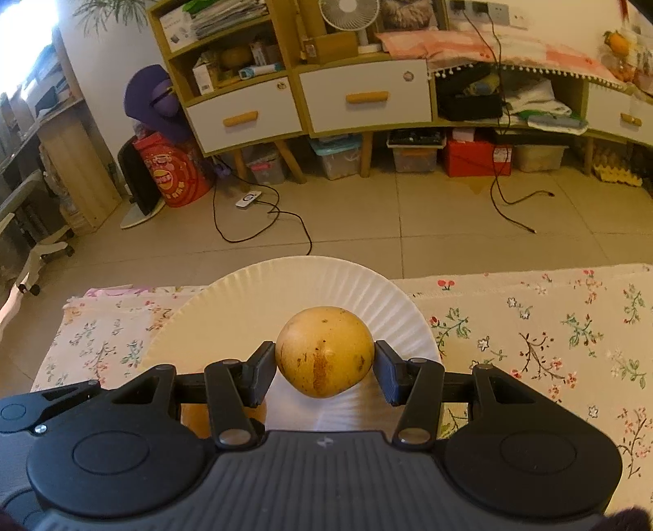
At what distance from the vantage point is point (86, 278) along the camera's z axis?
1.018 meters

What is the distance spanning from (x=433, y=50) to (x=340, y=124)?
36.0cm

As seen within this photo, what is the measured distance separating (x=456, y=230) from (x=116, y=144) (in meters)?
1.632

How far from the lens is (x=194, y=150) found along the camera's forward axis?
107.1 cm

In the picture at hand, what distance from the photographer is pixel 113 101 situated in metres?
1.026

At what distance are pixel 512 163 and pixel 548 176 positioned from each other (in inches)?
5.87

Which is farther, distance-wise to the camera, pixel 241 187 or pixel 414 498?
pixel 241 187

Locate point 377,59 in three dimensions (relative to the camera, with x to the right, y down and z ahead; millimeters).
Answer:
(144, -586, 655)

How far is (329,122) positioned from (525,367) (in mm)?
843

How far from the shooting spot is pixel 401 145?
849mm

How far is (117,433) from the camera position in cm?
4.8

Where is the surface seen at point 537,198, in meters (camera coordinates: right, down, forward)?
(0.655, -0.243, 0.741)

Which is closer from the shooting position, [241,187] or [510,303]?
[510,303]

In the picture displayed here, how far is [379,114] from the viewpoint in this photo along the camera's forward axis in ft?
2.551

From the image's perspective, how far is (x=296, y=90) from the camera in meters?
0.749

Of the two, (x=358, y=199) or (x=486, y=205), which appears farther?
(x=358, y=199)

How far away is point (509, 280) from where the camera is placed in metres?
0.218
